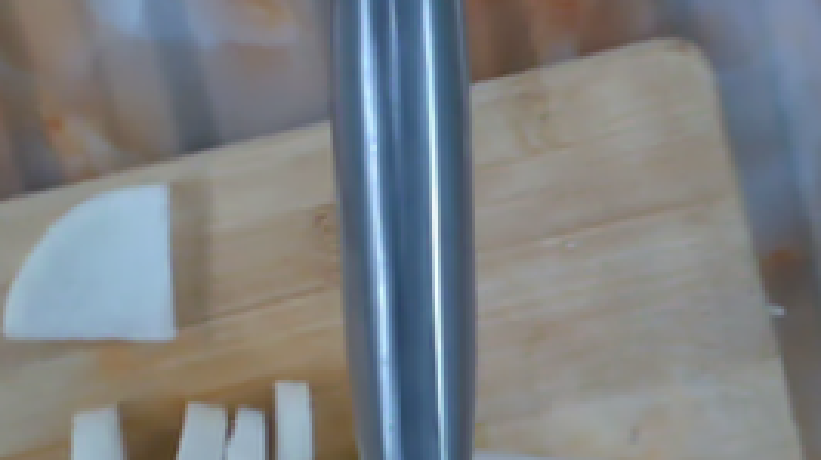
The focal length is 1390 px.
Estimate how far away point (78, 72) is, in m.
0.340
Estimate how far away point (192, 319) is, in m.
0.329
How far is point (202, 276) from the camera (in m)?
0.328
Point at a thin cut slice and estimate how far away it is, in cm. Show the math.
Pixel: (94, 282)
Endpoints: (23, 263), (171, 263)
Span in the image = 171 − 23 = 148 px
Physical span ≈ 3.3 cm
Distance = focal length × physical span / span in the image = 1390 × 3.3 / 148 = 31.0 cm
